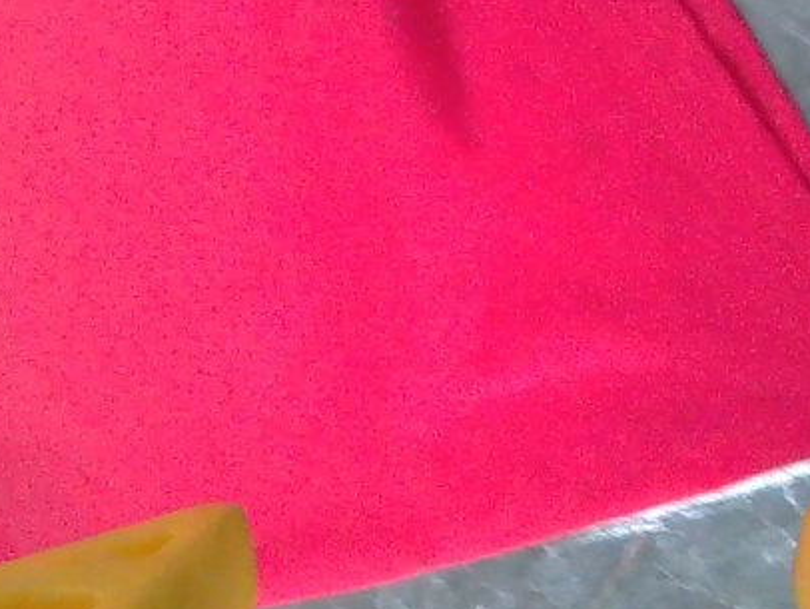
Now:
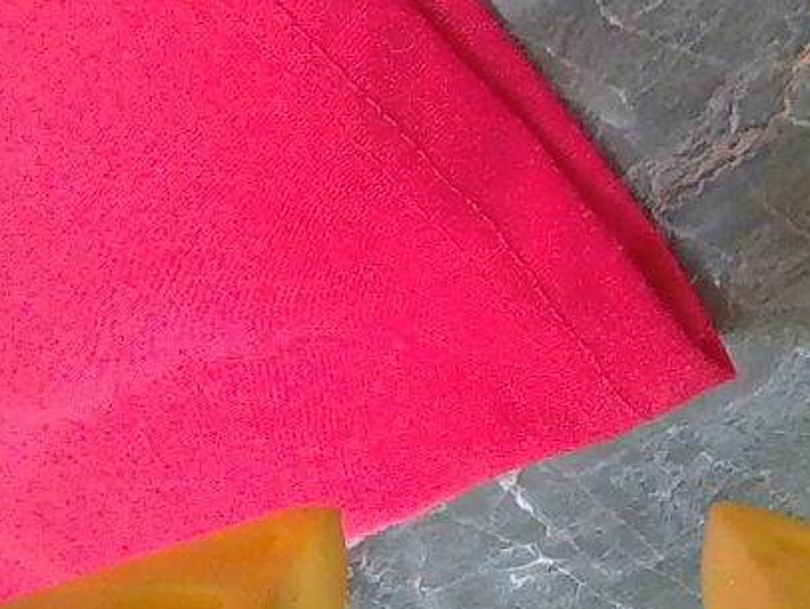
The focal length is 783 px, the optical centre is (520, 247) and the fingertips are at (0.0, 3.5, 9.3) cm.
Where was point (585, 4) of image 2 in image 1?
out of view
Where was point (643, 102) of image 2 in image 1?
out of view
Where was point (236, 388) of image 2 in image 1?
[621, 389]
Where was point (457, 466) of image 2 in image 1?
[766, 456]
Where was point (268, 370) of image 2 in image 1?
[649, 380]
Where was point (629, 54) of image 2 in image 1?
out of view
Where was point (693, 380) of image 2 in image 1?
out of view
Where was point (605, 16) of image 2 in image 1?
out of view
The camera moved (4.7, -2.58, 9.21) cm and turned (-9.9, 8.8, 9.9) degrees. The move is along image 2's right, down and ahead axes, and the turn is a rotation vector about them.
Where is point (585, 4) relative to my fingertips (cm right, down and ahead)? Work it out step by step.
Same point in image 1: out of view, so can't triangulate
Estimated depth ≈ 9.2 cm
Right of the camera = (x - centre x) * depth / focal length = (585 - 520) * 9.2 / 783 = 0.8 cm
Down from the camera = (y - centre y) * depth / focal length = (4 - 247) * 9.2 / 783 = -2.9 cm
Offset = (right, down, depth) - fingertips = (0.8, -2.9, 9.2) - (0.0, 3.5, 9.3) = (0.8, -6.4, -0.1) cm
Between the fingers? no
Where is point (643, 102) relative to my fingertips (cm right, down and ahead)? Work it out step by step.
Same point in image 1: out of view, so can't triangulate
Estimated depth ≈ 9.6 cm
Right of the camera = (x - centre x) * depth / focal length = (643 - 520) * 9.6 / 783 = 1.5 cm
Down from the camera = (y - centre y) * depth / focal length = (102 - 247) * 9.6 / 783 = -1.8 cm
Offset = (right, down, depth) - fingertips = (1.5, -1.8, 9.6) - (0.0, 3.5, 9.3) = (1.5, -5.3, 0.3) cm
Between the fingers? no
